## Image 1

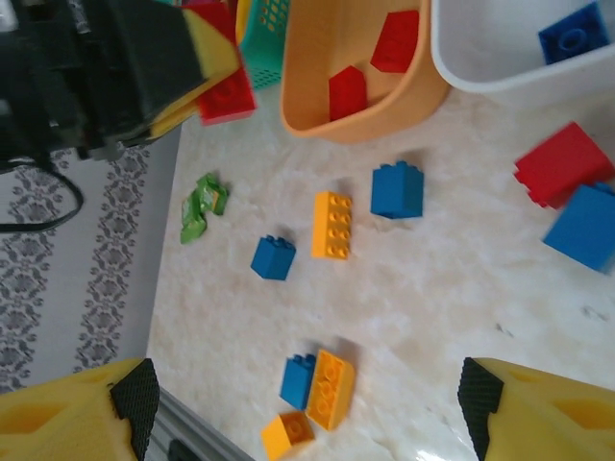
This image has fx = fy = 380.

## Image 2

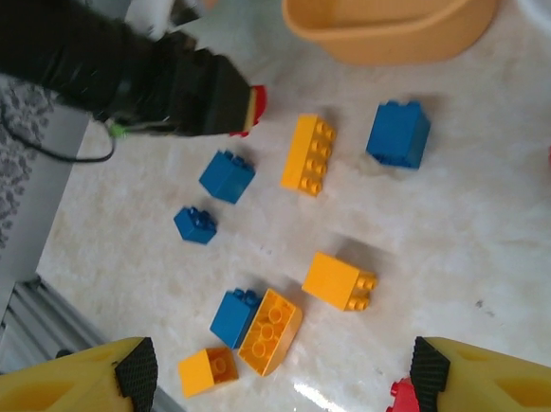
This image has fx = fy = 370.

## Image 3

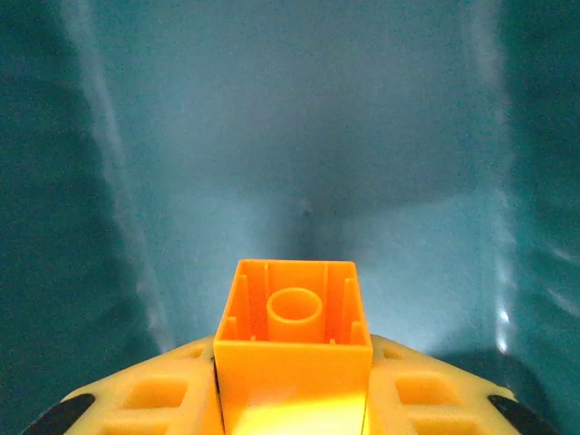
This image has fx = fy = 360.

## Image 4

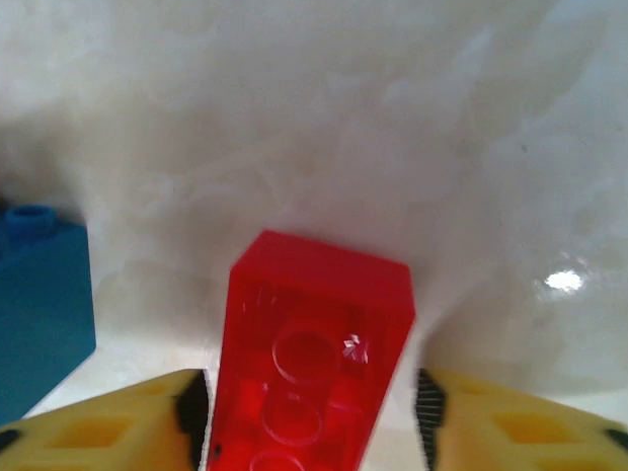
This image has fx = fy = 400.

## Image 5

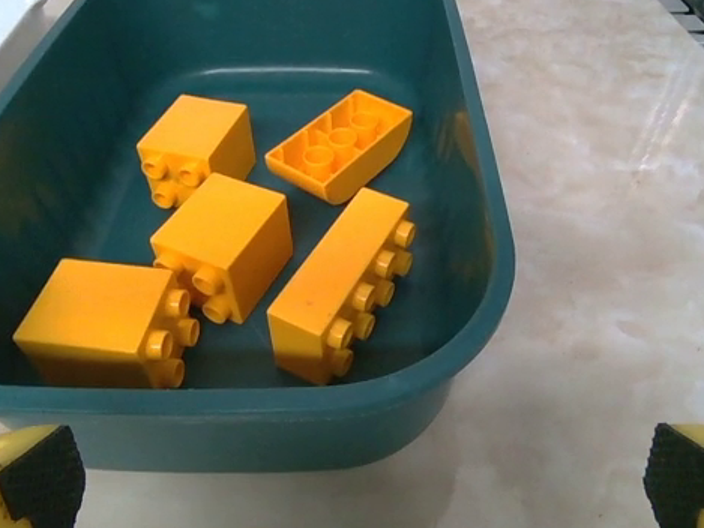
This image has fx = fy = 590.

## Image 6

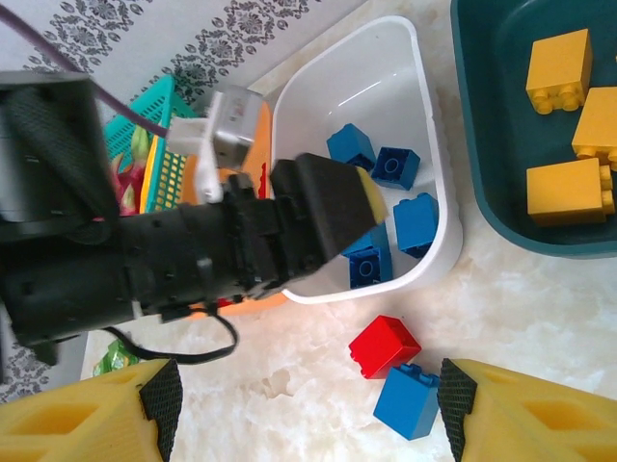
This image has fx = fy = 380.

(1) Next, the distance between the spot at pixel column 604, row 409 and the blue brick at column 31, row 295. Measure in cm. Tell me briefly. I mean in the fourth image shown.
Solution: Roughly 13.0 centimetres.
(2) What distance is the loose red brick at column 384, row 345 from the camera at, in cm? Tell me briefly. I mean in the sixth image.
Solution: Maybe 28.5 centimetres.
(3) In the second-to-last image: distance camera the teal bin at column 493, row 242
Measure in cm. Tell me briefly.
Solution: 15.6 centimetres.
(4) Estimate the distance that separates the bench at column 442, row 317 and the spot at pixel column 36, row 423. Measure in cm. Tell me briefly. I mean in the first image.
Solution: It comes to 27.2 centimetres.
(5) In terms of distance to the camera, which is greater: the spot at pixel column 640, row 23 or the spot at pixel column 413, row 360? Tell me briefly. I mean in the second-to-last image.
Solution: The spot at pixel column 640, row 23 is farther.
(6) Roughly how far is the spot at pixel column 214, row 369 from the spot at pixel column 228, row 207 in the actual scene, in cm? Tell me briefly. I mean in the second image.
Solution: ~15.6 centimetres
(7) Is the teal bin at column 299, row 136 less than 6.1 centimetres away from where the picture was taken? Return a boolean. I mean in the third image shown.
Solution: false
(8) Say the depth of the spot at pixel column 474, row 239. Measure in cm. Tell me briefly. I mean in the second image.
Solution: 24.7 centimetres, roughly.
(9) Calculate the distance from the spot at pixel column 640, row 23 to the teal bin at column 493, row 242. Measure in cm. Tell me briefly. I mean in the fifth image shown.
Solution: They're about 30.6 centimetres apart.
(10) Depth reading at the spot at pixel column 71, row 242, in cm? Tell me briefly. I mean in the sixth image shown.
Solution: 16.2 centimetres, roughly.
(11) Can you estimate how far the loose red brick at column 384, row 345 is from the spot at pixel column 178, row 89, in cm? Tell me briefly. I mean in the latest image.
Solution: I get 50.0 centimetres.
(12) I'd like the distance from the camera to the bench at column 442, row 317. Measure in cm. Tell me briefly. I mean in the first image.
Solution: I'd estimate 29.1 centimetres.
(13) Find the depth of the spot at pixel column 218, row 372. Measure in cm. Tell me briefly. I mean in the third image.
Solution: 7.1 centimetres, roughly.
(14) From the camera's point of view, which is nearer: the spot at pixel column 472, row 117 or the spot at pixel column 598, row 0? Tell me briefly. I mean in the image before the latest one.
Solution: The spot at pixel column 472, row 117.
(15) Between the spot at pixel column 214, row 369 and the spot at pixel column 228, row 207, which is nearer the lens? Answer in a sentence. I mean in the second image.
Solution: The spot at pixel column 214, row 369 is nearer the lens.
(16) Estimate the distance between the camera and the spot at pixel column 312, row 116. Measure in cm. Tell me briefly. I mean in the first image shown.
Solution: 39.7 centimetres or so.
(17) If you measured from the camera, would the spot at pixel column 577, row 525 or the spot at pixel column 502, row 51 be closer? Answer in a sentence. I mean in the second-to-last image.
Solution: It looks like the spot at pixel column 577, row 525 is nearer.
